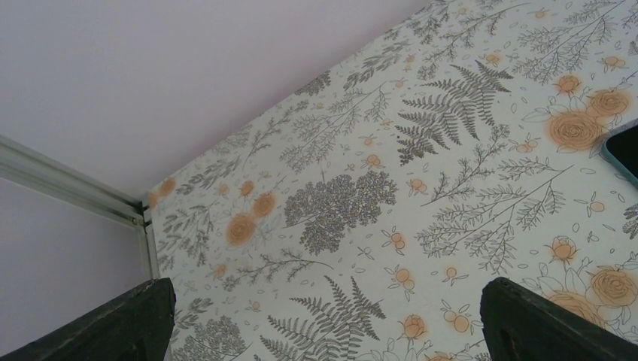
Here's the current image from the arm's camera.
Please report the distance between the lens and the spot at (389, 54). 0.435 metres
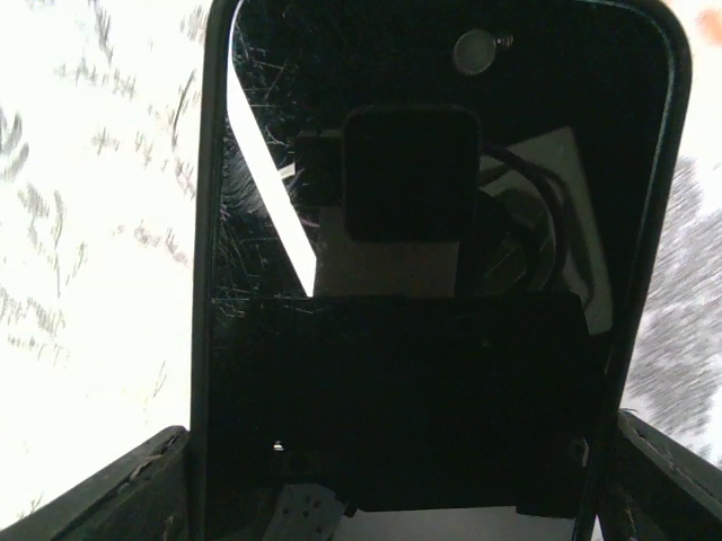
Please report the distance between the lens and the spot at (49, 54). 0.159 metres
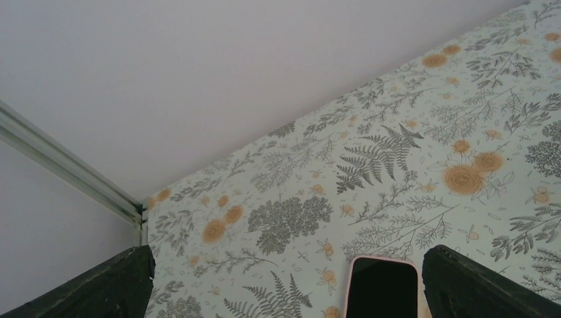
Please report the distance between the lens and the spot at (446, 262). 0.080 metres
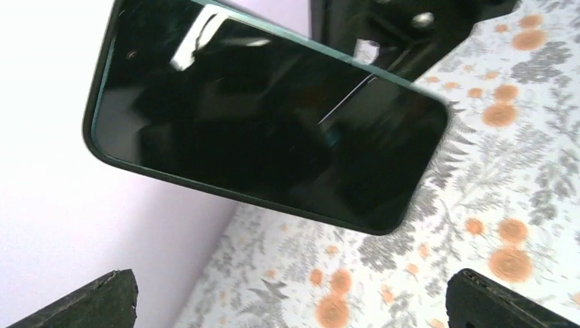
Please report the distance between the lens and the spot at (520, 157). 0.426 metres
